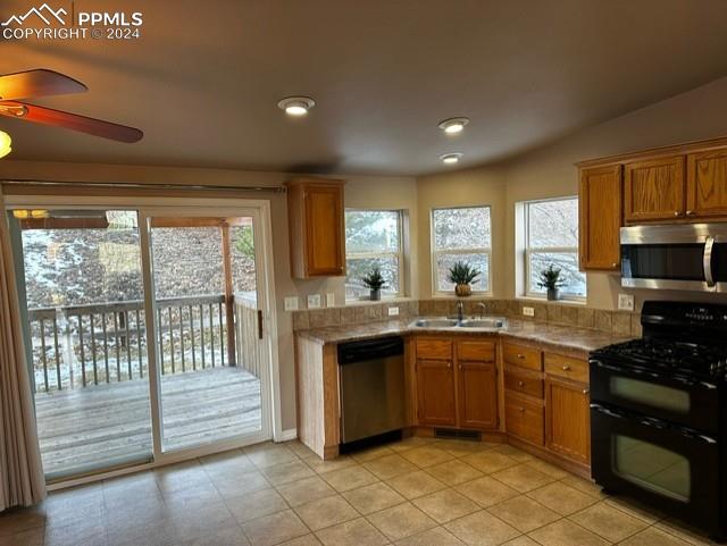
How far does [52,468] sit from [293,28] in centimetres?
353

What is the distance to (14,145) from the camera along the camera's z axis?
289 cm

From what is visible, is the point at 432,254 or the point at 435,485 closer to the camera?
the point at 435,485

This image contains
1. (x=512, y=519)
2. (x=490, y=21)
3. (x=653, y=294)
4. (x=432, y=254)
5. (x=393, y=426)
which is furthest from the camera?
(x=432, y=254)

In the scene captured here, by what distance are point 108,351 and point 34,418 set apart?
0.68 meters

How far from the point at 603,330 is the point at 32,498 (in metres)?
4.20

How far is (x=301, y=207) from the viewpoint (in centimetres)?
396

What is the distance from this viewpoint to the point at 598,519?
2.83 metres

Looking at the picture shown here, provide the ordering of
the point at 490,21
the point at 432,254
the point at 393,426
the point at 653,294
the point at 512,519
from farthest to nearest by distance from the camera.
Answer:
the point at 432,254 > the point at 393,426 > the point at 653,294 > the point at 512,519 > the point at 490,21

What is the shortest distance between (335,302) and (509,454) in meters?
1.93

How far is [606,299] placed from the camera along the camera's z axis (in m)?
3.70

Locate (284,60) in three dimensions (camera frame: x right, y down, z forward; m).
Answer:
(-0.35, -0.95, 2.13)

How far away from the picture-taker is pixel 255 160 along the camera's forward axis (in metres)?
3.72

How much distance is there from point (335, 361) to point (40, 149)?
2.46 meters

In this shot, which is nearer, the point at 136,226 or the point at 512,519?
the point at 512,519

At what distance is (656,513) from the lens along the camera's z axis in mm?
2854

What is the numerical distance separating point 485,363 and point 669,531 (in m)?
1.60

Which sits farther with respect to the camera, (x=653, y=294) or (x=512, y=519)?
(x=653, y=294)

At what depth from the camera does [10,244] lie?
120 inches

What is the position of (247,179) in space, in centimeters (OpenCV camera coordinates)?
(-97, -78, 399)

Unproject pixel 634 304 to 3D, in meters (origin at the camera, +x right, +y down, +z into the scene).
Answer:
(1.99, 0.23, 3.50)

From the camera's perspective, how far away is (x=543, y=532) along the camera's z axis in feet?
8.89

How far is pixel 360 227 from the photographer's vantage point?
4.73 metres
